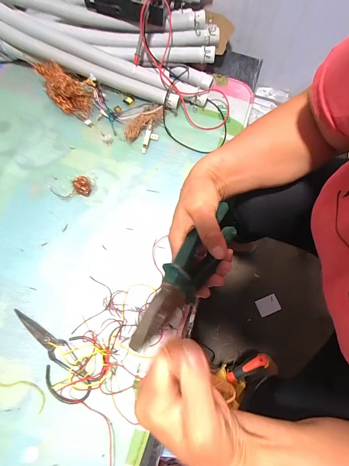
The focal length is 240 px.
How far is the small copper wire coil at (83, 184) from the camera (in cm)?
51.2
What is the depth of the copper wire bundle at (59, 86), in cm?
56.4
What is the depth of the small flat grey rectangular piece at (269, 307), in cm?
75.0
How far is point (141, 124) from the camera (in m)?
0.551
